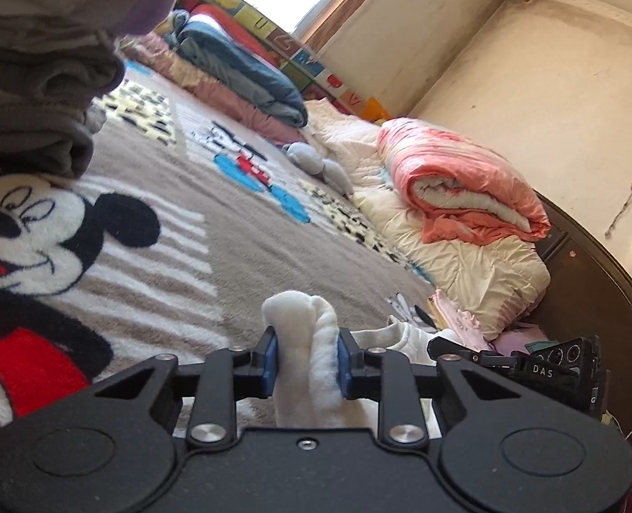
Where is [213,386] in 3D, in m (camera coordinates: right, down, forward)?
(-0.026, 0.033, 0.077)

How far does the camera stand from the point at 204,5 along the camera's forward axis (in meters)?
1.008

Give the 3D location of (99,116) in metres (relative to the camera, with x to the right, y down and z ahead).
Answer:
(-0.180, -0.118, 0.219)

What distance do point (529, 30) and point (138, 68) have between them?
2094 millimetres

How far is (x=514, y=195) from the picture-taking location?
0.938 m

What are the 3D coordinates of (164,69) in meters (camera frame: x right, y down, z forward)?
(-0.425, -0.530, 0.770)

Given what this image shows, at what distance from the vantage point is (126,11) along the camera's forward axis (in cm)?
12.5

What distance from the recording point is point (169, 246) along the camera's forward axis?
22.4 cm

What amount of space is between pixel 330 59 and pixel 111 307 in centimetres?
168.8

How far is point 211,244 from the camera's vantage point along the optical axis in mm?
270

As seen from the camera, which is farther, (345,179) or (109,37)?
(345,179)

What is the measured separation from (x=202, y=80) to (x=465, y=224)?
0.891m

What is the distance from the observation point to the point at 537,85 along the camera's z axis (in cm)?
130.4

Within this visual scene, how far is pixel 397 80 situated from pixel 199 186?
1.755 m

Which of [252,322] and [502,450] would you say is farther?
[252,322]

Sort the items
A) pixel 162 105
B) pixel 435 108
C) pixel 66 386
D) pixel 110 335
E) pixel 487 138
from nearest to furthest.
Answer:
pixel 66 386, pixel 110 335, pixel 162 105, pixel 487 138, pixel 435 108

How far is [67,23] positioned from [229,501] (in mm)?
228

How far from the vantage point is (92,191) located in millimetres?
204

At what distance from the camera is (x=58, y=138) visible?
0.578ft

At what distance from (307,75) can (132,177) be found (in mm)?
1443

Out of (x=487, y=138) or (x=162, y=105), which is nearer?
(x=162, y=105)

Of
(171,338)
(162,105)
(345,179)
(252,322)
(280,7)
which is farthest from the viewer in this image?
(280,7)

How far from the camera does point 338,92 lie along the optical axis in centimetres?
157.0
